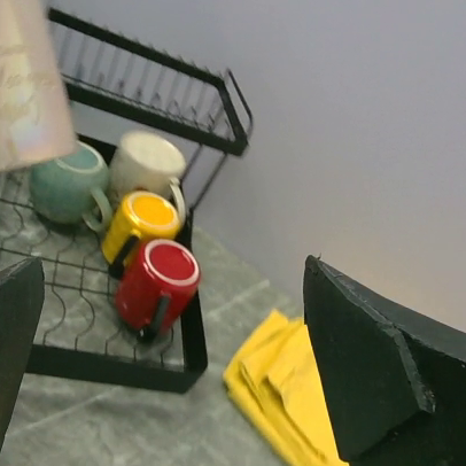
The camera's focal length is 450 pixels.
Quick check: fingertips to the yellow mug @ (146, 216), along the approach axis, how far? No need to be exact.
29 cm

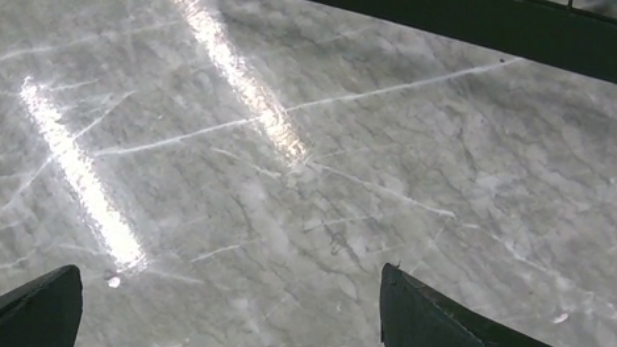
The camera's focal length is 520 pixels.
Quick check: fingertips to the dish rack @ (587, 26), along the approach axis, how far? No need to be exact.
15 cm

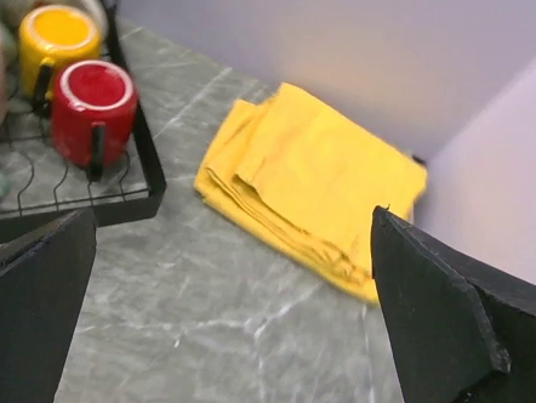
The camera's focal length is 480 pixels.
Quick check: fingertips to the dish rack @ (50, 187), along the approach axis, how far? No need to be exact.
23 cm

